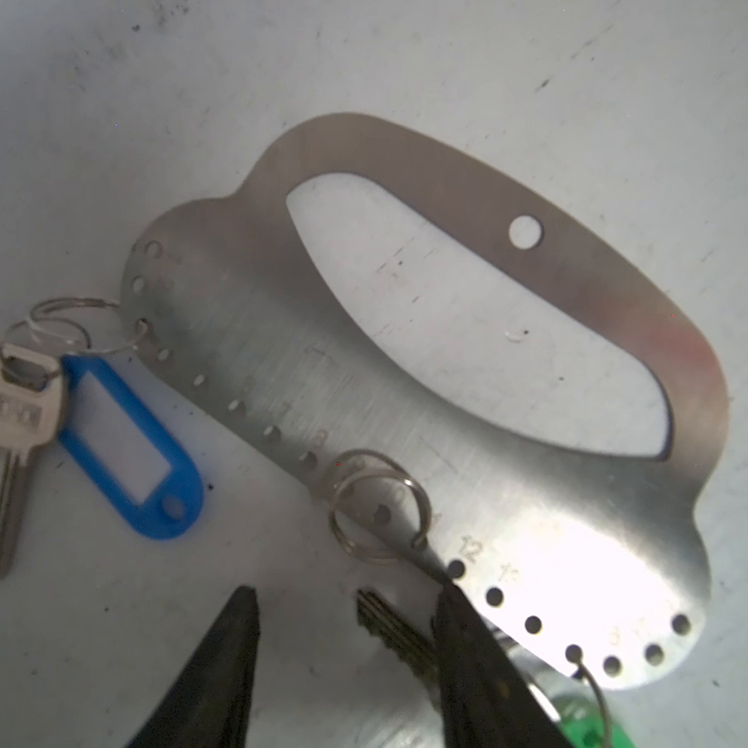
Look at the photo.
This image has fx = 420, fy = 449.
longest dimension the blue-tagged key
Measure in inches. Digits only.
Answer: 1.7
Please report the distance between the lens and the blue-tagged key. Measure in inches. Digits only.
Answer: 4.1
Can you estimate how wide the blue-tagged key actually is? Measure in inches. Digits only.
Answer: 0.8
